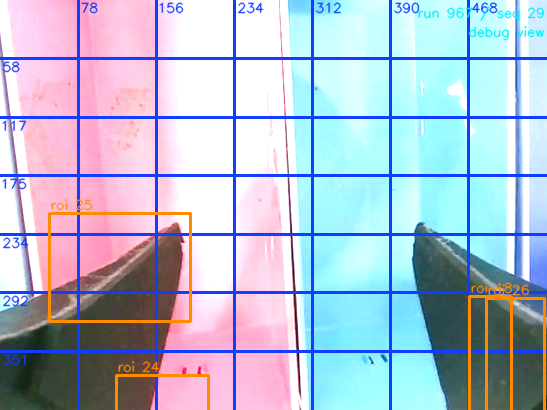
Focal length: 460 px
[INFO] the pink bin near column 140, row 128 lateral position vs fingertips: 67 mm to the left
